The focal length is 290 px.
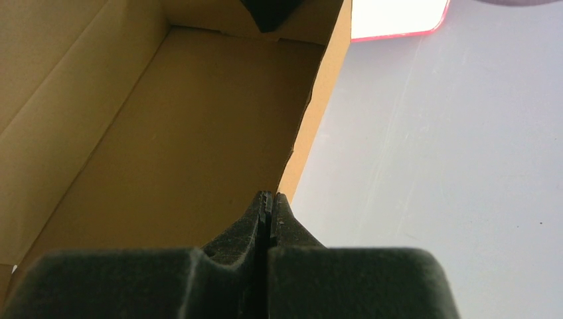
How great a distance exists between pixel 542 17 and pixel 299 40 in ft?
1.584

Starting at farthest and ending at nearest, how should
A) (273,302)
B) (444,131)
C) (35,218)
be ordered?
(444,131)
(35,218)
(273,302)

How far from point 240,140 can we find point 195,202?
0.059 meters

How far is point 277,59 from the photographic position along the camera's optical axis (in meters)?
0.252

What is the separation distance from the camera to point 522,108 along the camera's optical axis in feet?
1.539

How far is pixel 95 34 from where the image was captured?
216 millimetres

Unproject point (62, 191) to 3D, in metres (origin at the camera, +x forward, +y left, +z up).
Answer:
(0.227, 0.176, -0.024)

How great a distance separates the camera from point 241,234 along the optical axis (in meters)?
0.088

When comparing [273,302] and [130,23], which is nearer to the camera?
[273,302]

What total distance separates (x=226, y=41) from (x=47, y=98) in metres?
0.145

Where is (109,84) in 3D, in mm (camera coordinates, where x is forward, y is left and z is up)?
(238, 145, 64)

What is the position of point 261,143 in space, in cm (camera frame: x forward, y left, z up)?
(22.9, 1.7, 1.4)

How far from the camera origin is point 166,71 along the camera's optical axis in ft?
0.860

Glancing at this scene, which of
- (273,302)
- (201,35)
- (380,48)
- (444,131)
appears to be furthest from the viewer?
(380,48)

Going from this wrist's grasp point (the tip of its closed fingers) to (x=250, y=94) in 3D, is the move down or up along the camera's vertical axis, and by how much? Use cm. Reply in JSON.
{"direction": "up", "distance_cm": 7.5}

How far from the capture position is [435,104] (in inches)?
20.34

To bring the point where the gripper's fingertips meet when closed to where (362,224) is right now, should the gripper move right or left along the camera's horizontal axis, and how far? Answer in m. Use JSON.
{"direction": "right", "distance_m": 0.158}

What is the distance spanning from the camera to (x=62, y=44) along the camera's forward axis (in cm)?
19.8

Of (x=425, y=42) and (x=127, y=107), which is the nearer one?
(x=127, y=107)

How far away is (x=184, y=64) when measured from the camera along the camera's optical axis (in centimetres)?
26.2

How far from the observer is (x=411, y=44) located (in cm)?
53.5

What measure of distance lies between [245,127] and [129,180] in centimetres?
10.2

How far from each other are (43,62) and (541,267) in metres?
0.661

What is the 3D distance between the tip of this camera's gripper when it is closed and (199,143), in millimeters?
111

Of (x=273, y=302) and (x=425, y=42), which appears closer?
(x=273, y=302)

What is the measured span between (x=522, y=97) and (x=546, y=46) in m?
0.087

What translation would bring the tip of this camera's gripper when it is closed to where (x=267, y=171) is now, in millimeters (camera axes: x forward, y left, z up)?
(72, 7, 11)
